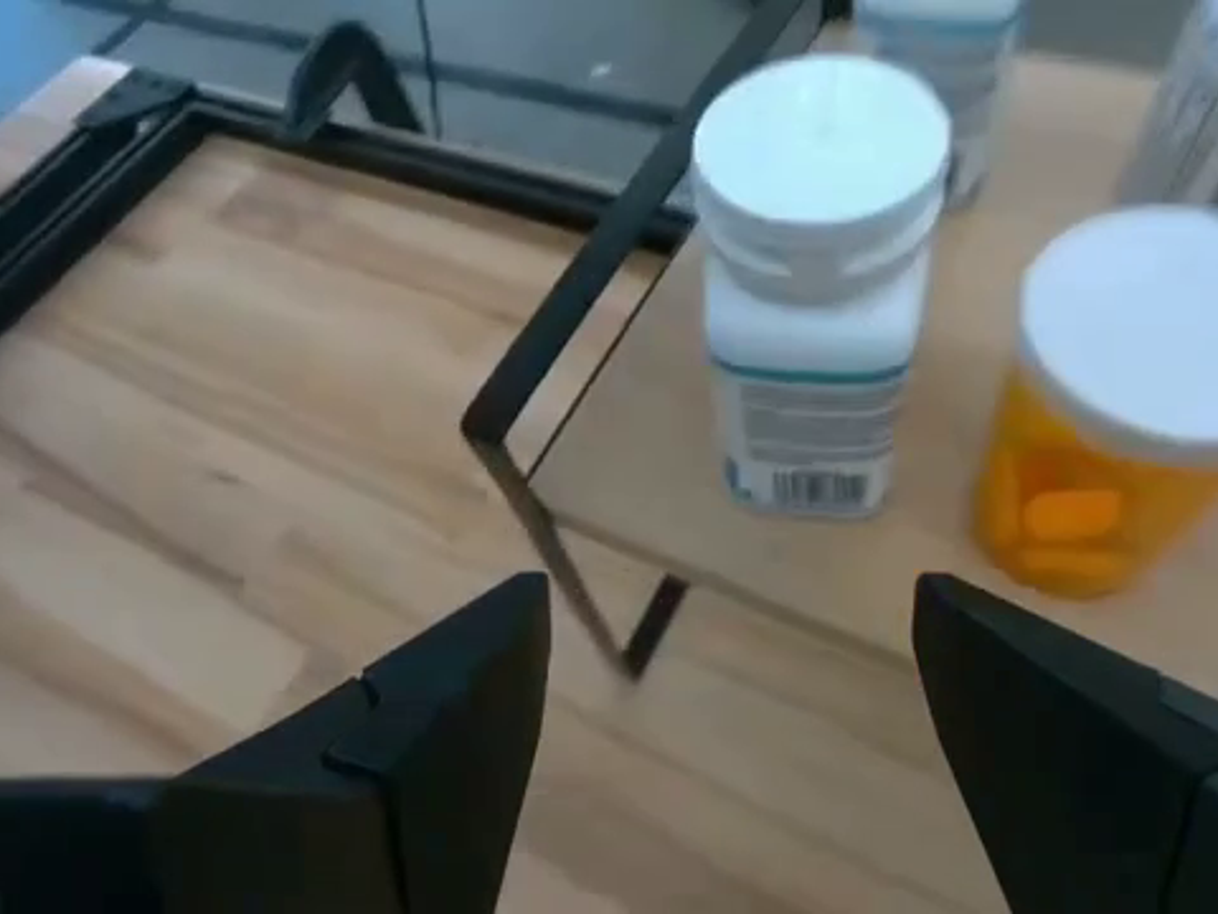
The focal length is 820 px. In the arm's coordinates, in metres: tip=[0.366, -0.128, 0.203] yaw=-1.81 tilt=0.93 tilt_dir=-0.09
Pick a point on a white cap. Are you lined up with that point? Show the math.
White cap: at (1191, 333)
Where the gripper would land if it went straight down: (811, 832)
Gap right in the picture ≈ 0.068 m
Gap up in the picture ≈ 0.038 m
Picture right, in the arm's axes = (cos(yaw), sin(yaw)) = (cos(-1.81), sin(-1.81)) = (-0.237, -0.972)
Picture up, in the arm's axes = (-sin(yaw), cos(yaw)) = (0.972, -0.237)
Move = gap right × picture right + gap up × picture up = 0.068 × (-0.237, -0.972) + 0.038 × (0.972, -0.237) = (0.021, -0.075) m
New position = tip + move = (0.366, -0.128) + (0.021, -0.075) = (0.387, -0.203) m
Distance to move = √(0.021² + (-0.075)²) = 0.078 m
Lined up (within 0.02 m)? 0.078 ≥ 0.02, so no
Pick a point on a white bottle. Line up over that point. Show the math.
White bottle: at (825, 135)
Where the gripper would land if it went straight down: (811, 832)
Gap right in the picture ≈ 0.018 m
Gap up in the picture ≈ 0.067 m
Picture right, in the arm's axes = (cos(yaw), sin(yaw)) = (cos(-1.81), sin(-1.81)) = (-0.237, -0.972)
Picture up, in the arm's axes = (-sin(yaw), cos(yaw)) = (0.972, -0.237)
Move = gap right × picture right + gap up × picture up = 0.018 × (-0.237, -0.972) + 0.067 × (0.972, -0.237) = (0.061, -0.033) m
New position = tip + move = (0.366, -0.128) + (0.061, -0.033) = (0.427, -0.161) m
Distance to move = √(0.061² + (-0.033)²) = 0.069 m
Lined up already (within 0.02 m)? 0.069 ≥ 0.02, so no
